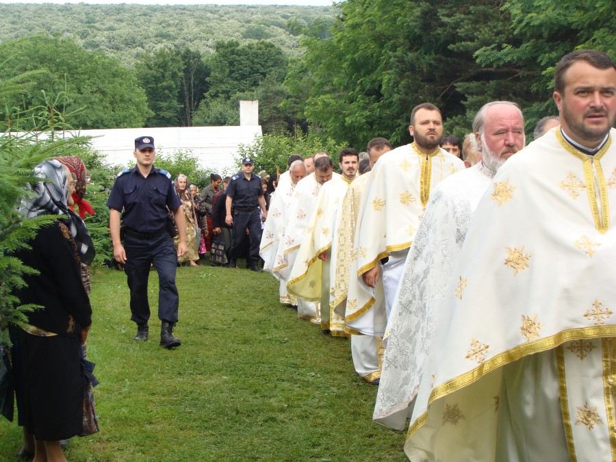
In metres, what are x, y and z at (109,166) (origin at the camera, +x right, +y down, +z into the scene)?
(-4.62, -1.50, 19.03)

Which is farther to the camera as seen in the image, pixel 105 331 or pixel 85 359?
pixel 105 331

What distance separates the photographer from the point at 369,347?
7641 mm

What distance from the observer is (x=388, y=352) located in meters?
4.89

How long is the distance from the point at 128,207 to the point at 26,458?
3888 mm

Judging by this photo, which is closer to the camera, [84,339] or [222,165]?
[84,339]

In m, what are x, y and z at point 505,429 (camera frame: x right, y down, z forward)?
(0.92, 0.92, 3.79)

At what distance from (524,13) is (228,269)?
9.71 meters

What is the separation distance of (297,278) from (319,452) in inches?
188

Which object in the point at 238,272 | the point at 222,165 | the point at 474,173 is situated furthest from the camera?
the point at 222,165

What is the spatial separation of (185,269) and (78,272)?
12.3 m

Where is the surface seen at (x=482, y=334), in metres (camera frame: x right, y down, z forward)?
(0.75, 0.45, 3.54)

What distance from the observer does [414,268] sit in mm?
4883

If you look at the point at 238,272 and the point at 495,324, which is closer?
the point at 495,324

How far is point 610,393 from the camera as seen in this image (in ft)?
11.1

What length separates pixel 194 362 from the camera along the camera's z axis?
8242mm

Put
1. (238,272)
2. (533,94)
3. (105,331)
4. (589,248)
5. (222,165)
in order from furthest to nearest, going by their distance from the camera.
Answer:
1. (222,165)
2. (533,94)
3. (238,272)
4. (105,331)
5. (589,248)

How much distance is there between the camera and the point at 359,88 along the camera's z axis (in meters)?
33.6

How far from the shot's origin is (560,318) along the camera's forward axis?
3381 mm

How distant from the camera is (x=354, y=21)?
109 ft

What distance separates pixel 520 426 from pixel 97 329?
7049 mm

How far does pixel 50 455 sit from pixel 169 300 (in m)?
3.87

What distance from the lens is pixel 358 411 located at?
21.6ft
